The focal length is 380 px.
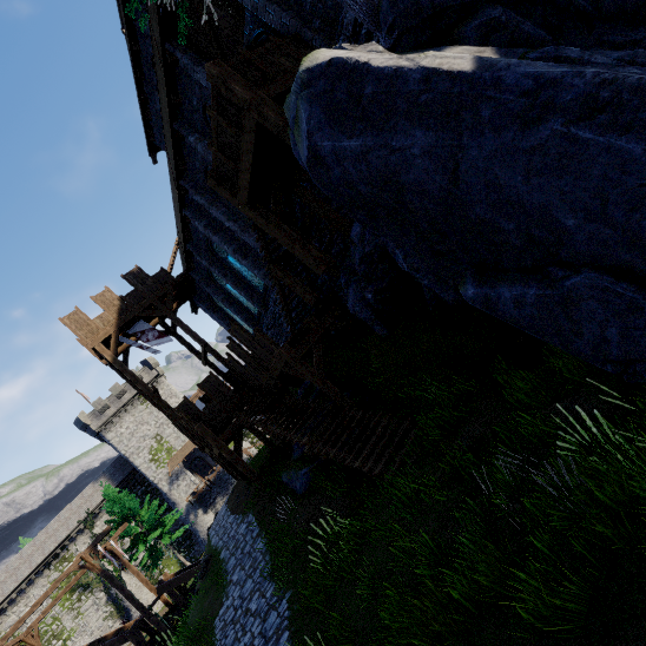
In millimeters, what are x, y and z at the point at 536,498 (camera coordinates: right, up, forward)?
(3065, -2483, 5457)

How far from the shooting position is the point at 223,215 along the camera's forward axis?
1670 cm

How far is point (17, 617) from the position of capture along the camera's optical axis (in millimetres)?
43442

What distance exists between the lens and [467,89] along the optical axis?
3.21m

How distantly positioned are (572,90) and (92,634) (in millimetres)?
61368

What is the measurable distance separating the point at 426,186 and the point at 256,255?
48.4 feet

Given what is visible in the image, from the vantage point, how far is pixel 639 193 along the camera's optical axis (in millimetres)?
2992

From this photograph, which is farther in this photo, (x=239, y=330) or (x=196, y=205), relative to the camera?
(x=196, y=205)

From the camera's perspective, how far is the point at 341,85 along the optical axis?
12.8 ft

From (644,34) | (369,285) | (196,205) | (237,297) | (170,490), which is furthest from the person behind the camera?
(170,490)

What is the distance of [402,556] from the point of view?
7071mm

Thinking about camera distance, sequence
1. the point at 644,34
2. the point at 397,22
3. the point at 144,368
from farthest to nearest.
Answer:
the point at 144,368 → the point at 397,22 → the point at 644,34

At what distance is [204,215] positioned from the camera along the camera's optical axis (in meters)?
18.5

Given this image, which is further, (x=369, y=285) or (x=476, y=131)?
(x=369, y=285)

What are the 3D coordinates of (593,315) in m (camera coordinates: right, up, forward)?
(3.09, 0.10, 4.22)

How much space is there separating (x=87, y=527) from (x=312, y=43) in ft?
188

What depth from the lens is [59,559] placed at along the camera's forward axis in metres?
46.1

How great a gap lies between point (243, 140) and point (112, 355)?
1707cm

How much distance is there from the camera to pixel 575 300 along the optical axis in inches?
167

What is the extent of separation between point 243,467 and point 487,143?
15.6 meters

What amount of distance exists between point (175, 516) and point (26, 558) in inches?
1025

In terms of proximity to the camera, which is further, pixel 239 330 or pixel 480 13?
pixel 239 330

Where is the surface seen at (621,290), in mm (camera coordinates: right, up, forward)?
(3084, 345, 3790)
